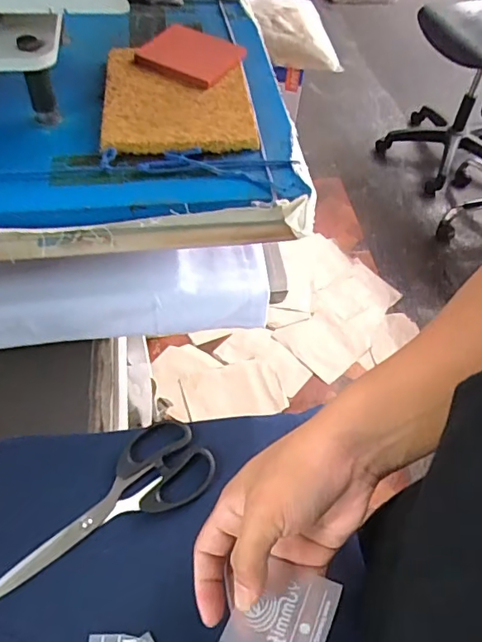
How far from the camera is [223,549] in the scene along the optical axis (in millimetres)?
333

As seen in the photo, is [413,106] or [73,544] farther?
[413,106]

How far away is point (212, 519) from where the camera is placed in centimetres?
33.5

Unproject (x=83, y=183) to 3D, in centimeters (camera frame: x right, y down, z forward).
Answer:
(-12.8, -11.3, 42.9)

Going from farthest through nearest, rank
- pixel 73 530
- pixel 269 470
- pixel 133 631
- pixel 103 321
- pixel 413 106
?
pixel 413 106, pixel 103 321, pixel 73 530, pixel 133 631, pixel 269 470

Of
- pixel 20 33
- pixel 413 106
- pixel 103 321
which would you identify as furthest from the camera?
pixel 413 106

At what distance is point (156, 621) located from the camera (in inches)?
13.75

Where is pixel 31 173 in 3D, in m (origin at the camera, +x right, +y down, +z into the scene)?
(-0.173, -0.123, 0.435)

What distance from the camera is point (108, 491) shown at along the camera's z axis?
1.297ft

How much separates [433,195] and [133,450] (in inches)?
81.71

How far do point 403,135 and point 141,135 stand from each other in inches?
79.18

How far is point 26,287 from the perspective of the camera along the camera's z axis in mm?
507

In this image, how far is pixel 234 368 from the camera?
1550 millimetres

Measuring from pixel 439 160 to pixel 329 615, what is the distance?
7.440ft

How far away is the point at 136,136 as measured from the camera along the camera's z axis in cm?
45.7

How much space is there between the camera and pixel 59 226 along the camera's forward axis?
41.6cm

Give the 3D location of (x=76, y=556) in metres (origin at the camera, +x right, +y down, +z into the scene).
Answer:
(-0.116, 0.167, 0.371)

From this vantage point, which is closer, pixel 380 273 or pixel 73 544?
pixel 73 544

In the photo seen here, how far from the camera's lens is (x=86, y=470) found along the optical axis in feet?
1.323

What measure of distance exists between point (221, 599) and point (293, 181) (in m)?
0.322

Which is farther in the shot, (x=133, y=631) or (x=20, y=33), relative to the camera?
(x=20, y=33)

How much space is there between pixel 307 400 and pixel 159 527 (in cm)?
112.8

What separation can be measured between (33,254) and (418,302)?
1.532 meters
